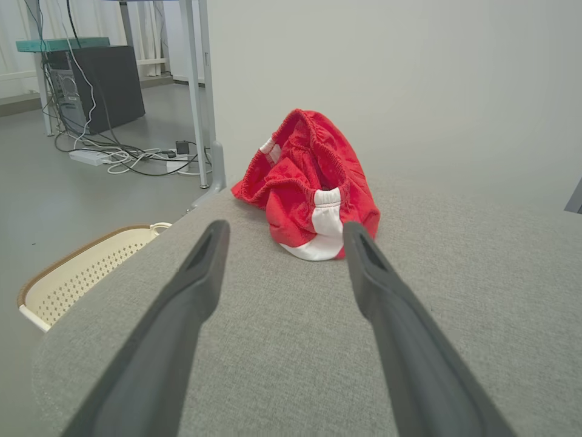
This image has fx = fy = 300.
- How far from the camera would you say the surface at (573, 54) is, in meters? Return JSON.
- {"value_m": 0.530}
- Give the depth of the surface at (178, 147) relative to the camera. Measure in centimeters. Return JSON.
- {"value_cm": 155.3}
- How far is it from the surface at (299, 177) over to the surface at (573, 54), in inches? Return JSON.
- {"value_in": 25.0}
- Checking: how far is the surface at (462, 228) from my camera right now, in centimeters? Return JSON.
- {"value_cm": 35.3}
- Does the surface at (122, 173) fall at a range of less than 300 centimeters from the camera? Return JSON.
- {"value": true}
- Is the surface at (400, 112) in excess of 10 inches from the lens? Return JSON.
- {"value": true}
